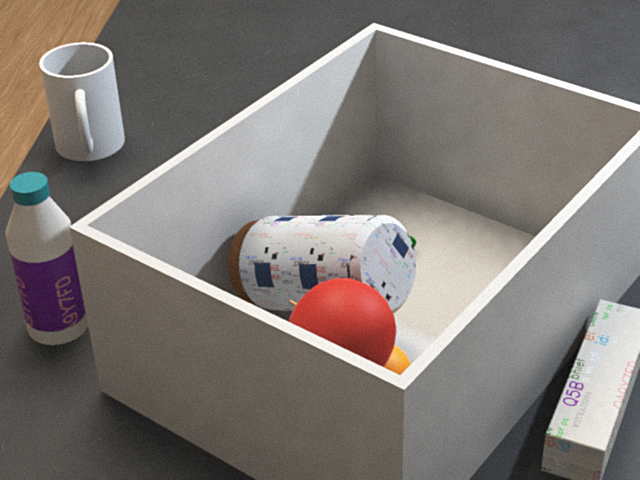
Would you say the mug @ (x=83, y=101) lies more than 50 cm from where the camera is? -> yes
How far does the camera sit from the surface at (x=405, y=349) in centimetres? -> approximately 101.7 cm
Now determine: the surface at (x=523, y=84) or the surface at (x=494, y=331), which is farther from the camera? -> the surface at (x=523, y=84)
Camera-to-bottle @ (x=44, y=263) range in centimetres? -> approximately 98.5 cm
